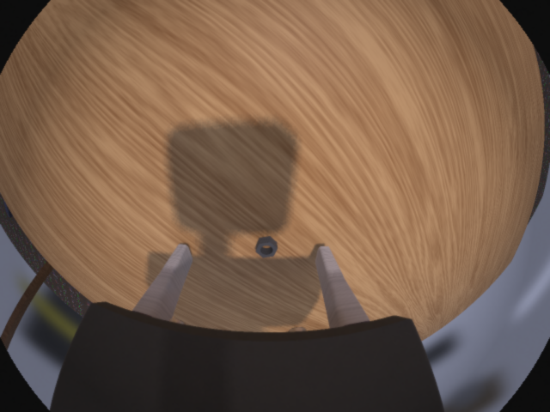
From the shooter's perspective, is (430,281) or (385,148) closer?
(385,148)

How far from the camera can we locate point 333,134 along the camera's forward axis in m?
0.070

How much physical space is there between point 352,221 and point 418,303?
19.1 cm

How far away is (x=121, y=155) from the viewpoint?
0.220 feet

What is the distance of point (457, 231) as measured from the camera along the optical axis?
0.106 m

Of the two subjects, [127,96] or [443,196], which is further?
[443,196]

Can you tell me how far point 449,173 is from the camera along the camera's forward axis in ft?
0.261

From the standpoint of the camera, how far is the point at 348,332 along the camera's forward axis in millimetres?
37

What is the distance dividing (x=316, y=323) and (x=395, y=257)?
0.094 m

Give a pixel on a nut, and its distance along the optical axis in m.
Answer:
(266, 251), 0.095 m

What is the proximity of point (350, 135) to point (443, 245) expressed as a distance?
0.135 m

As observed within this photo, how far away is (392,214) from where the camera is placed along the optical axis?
0.091m

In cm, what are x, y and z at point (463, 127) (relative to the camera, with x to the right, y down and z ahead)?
(11.1, -4.6, 6.5)

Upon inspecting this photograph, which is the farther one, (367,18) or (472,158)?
(472,158)

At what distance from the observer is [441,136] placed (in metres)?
0.069

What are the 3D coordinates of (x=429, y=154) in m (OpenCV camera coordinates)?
(0.081, -0.027, 0.074)

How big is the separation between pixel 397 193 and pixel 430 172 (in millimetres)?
25

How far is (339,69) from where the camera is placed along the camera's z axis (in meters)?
0.056
